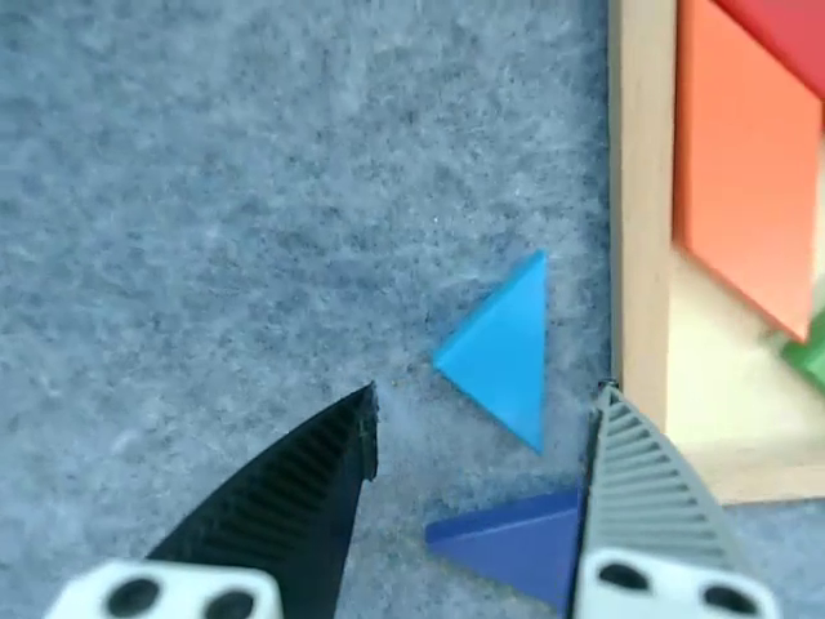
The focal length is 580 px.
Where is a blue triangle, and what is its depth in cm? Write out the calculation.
Position in the image: (491, 357)
Edge pixels: (439, 350), (543, 352)
Apparent span = sqrt((543 - 439)^2 + (352 - 350)^2) = 104 px
True span: about 2.2 cm
Depth = focal length * true span / apparent span = 580 * 2.2 / 104 = 12.3 cm
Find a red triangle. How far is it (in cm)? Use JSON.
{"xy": [789, 26], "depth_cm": 10.2}
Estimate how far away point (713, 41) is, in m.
0.103
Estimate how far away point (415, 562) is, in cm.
15.0
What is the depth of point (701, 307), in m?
0.124
